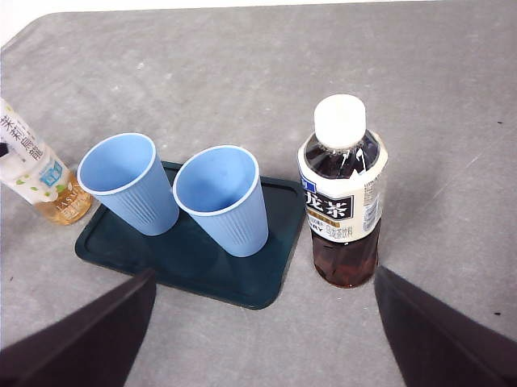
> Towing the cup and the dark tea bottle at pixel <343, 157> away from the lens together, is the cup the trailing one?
No.
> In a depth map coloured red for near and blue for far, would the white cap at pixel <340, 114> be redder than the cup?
Yes.
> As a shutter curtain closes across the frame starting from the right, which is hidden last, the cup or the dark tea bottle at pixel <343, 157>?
The cup.
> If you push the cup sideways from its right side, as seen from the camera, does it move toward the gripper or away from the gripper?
Away from the gripper.
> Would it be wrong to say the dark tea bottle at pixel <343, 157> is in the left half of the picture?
Yes.
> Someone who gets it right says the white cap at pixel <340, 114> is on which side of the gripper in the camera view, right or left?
Right.
